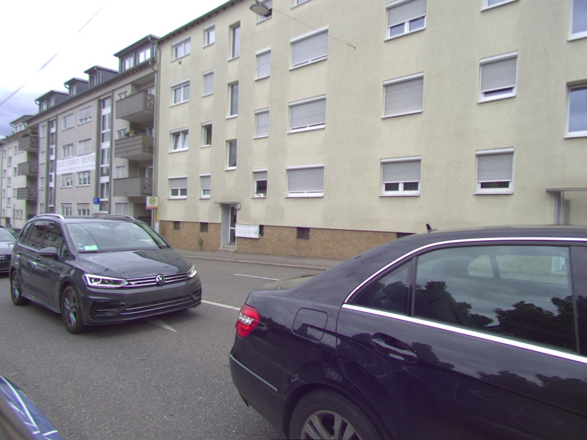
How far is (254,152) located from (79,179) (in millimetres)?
23874

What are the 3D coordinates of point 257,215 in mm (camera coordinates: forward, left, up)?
(18373, 1788, 208)

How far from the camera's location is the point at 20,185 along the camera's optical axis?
46.5 metres

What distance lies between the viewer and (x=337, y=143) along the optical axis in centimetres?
1519

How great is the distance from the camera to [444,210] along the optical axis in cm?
1223

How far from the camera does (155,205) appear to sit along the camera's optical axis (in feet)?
78.5

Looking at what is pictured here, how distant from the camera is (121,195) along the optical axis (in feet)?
86.1

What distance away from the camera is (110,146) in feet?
98.4

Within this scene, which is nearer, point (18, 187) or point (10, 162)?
point (18, 187)

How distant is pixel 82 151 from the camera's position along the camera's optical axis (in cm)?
3408

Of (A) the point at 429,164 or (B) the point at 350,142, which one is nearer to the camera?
(A) the point at 429,164

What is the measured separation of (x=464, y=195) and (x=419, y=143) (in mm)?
2405

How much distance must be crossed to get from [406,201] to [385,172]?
4.77 feet

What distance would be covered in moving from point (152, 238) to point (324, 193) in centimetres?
988

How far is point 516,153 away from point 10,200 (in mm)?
58924

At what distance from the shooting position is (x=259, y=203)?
1829 cm

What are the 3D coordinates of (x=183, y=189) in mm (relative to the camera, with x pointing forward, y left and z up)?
(22969, 6739, 1812)

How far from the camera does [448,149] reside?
39.9ft

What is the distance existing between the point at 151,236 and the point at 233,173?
13.2 meters

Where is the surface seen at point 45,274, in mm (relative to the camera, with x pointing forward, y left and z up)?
(5750, 3756, -806)

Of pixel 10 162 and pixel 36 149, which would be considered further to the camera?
pixel 10 162

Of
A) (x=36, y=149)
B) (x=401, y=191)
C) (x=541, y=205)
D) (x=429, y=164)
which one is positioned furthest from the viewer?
(x=36, y=149)

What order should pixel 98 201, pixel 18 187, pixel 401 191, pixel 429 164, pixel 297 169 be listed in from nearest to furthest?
1. pixel 429 164
2. pixel 401 191
3. pixel 297 169
4. pixel 98 201
5. pixel 18 187
